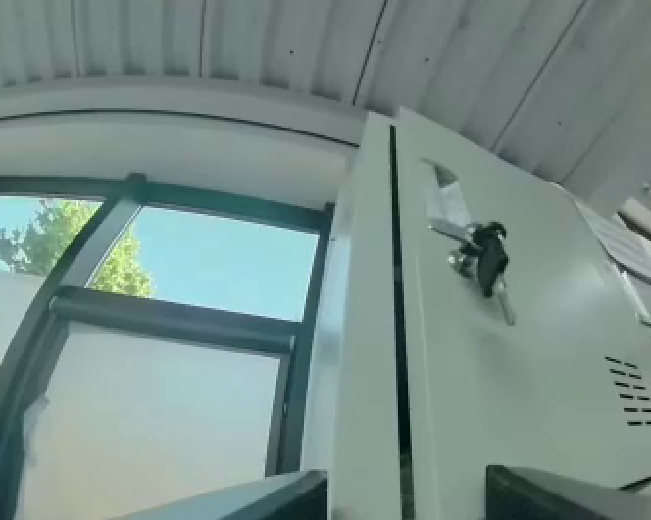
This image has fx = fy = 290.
Operator: What depth would a depth sensor at the camera report for the point at x=377, y=464? I need it in centimetres. Reply in plain English.
Robot: The distance from the camera to the point at x=377, y=464 comes out to 10.6 centimeters.
Operator: As seen in the photo, which lies farther from the camera: the point at x=483, y=87 or the point at x=171, y=483? Reply in plain English.
Robot: When the point at x=483, y=87 and the point at x=171, y=483 are compared by camera distance, the farther is the point at x=483, y=87.
Operator: Which is closer: the point at x=195, y=167, the point at x=238, y=338? Reply in plain English.
Robot: The point at x=195, y=167 and the point at x=238, y=338 differ in depth, and the closer of them is the point at x=238, y=338.
Operator: Estimate, in the real 3D scene, the distance from the point at x=195, y=167 to the point at x=195, y=462. I need it in centimetres. Reply in plain English.
Robot: The segment joining the point at x=195, y=167 and the point at x=195, y=462 has a length of 114.7 centimeters.
Operator: Estimate the camera's range to the point at x=475, y=61. I need it in centimetres. Reply in plain English.
Robot: The estimated depth of the point at x=475, y=61 from the camera is 112.7 centimeters.
